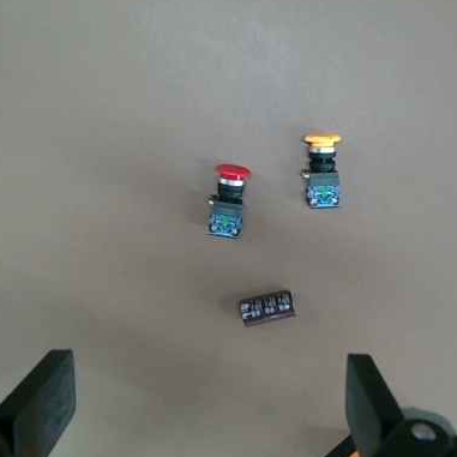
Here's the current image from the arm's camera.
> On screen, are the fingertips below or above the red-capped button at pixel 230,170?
below
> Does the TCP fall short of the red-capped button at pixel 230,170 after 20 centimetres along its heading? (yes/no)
yes
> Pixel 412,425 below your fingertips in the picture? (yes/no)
yes
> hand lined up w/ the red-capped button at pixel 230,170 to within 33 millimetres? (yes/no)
no
